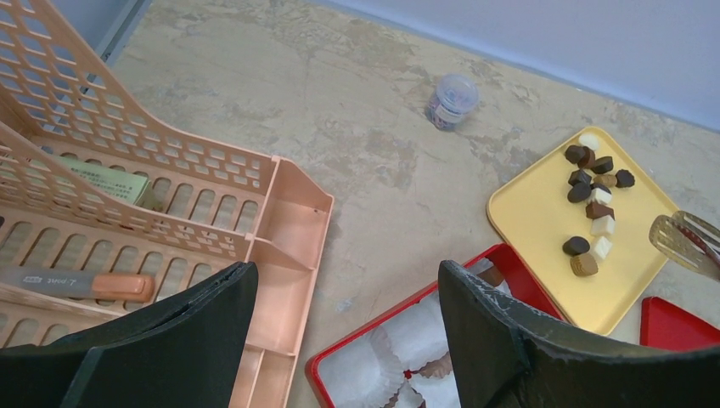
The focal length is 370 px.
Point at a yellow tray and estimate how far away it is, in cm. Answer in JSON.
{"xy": [533, 216], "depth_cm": 49.9}
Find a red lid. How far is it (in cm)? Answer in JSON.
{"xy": [673, 331], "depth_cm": 48.1}
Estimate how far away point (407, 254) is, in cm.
43.0
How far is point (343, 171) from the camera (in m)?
0.455
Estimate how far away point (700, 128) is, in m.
0.698
